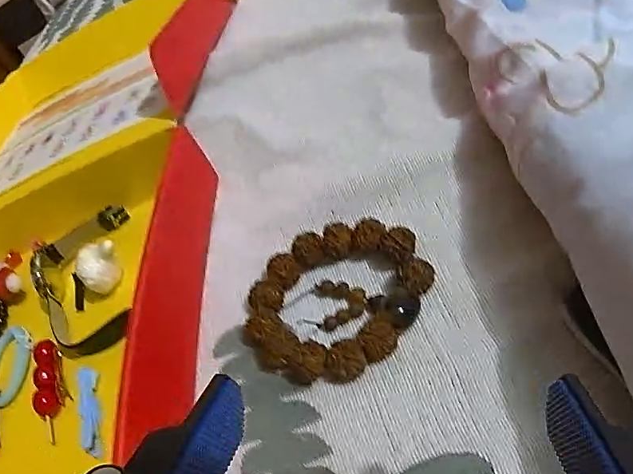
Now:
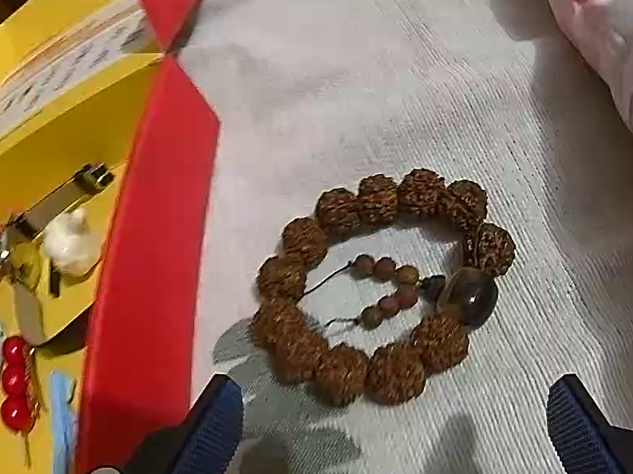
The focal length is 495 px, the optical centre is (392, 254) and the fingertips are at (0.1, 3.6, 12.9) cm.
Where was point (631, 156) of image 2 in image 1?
[526, 203]
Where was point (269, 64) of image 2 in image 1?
[259, 133]
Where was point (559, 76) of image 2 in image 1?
[474, 143]
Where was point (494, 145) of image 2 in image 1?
[424, 200]
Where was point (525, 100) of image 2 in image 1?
[449, 165]
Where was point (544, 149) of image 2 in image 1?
[461, 200]
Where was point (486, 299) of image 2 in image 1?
[412, 310]
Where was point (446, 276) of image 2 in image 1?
[384, 295]
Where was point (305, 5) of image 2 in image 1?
[288, 83]
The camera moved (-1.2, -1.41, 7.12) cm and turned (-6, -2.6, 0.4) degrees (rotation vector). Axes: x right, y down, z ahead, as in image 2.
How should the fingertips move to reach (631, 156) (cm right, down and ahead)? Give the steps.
In image 1: (526, 203)
Lens distortion: too large to triangulate
Estimated depth ≈ 18.0 cm
Right of the camera ≈ 9.6 cm
Down from the camera ≈ -4.0 cm
Offset = (right, down, depth) − fingertips = (9.6, -4.0, 18.0) − (0.1, 3.6, 12.9) = (9.5, -7.6, 5.1) cm
Would closing now pinch that exact spot? no
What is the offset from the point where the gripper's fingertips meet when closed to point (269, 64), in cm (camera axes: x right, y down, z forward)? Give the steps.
In image 1: (259, 133)
Lens distortion: too large to triangulate
Estimated depth ≈ 25.2 cm
Right of the camera ≈ -6.8 cm
Down from the camera ≈ -10.5 cm
Offset = (right, down, depth) − fingertips = (-6.8, -10.5, 25.2) − (0.1, 3.6, 12.9) = (-6.9, -14.1, 12.3) cm
Would closing now pinch that exact spot? no
